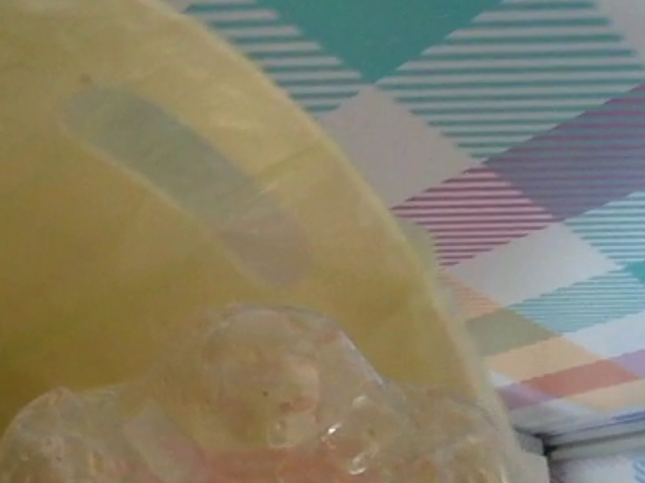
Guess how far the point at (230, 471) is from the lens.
About 67 millimeters
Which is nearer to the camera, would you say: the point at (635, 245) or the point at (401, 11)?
The point at (401, 11)
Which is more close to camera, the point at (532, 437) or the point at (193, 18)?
The point at (193, 18)
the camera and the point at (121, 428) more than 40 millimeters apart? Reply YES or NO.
YES
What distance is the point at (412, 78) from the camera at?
About 325 millimeters
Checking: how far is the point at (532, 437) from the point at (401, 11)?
About 721 millimeters
